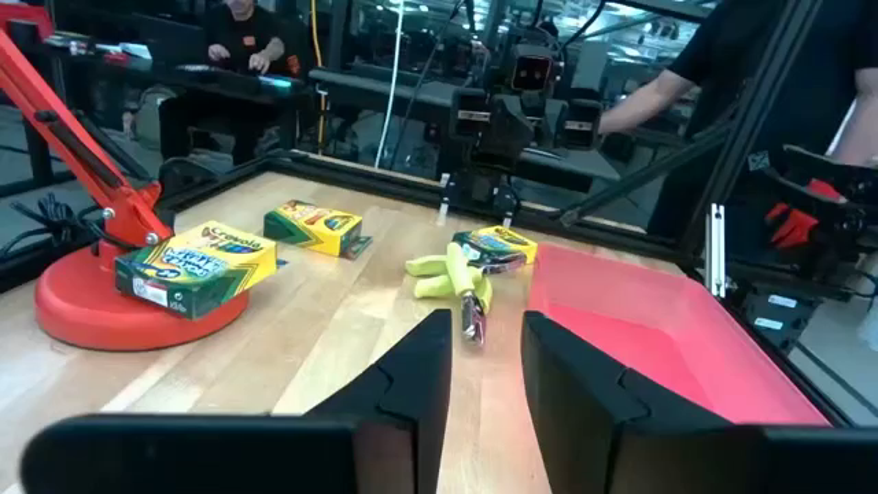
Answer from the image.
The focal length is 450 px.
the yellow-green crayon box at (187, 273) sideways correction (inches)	8 to the left
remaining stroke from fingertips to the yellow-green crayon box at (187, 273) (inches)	8
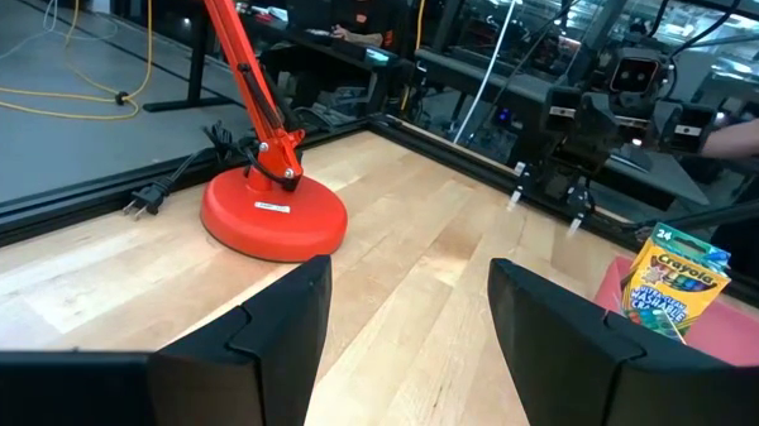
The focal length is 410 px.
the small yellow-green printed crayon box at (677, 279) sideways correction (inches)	12 to the right
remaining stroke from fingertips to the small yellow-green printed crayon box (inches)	11
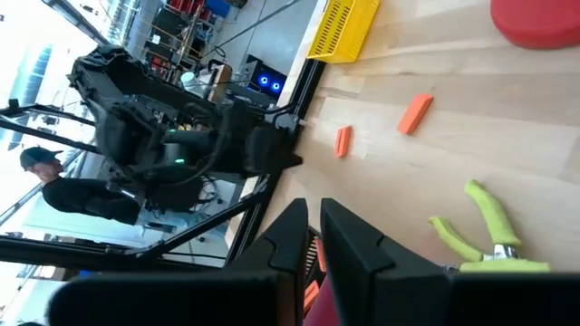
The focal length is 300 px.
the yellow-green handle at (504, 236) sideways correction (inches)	7 to the right
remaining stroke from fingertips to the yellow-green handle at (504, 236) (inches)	5
